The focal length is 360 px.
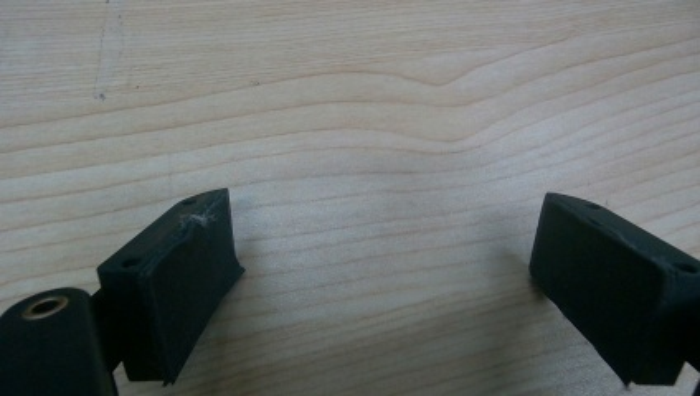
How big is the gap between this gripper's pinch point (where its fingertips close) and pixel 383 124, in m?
0.033

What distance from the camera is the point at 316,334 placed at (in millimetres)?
91

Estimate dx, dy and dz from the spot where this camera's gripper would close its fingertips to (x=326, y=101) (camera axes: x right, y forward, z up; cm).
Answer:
(-1.9, 1.4, 4.1)

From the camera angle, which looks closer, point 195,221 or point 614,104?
point 195,221

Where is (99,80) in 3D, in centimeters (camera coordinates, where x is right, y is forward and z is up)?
(-9.1, 13.0, 4.3)

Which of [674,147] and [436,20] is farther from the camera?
[436,20]

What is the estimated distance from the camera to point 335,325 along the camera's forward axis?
0.092 m

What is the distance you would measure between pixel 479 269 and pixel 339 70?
8.5 cm

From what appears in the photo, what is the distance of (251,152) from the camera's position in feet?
0.381

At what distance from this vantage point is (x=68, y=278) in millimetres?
97

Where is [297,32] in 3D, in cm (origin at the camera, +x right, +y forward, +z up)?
(-2.0, 14.2, 6.6)

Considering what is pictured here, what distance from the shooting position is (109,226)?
10.4 cm

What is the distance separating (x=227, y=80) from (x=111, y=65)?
45 millimetres

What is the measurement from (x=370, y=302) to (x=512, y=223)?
1.90 inches

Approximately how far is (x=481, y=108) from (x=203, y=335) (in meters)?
0.112

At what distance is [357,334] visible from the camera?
91 millimetres

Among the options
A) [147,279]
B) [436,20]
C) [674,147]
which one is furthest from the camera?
[436,20]

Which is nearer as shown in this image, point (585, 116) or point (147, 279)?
point (147, 279)

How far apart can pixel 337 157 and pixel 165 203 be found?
0.178 feet

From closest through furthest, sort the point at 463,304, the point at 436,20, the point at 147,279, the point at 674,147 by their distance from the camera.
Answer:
the point at 147,279
the point at 463,304
the point at 674,147
the point at 436,20

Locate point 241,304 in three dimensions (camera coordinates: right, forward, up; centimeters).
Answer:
(-2.8, 9.4, -2.8)

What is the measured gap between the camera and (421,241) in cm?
10.3

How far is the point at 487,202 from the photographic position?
0.108 meters

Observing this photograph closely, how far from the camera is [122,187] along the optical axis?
0.362 ft

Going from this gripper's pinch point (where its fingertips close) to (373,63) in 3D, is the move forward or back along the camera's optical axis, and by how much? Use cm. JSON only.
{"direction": "forward", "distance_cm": 2.2}

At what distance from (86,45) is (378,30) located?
11.4cm

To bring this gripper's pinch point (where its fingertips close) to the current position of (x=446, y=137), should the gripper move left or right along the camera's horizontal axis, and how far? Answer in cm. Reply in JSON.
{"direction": "right", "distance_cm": 2.2}
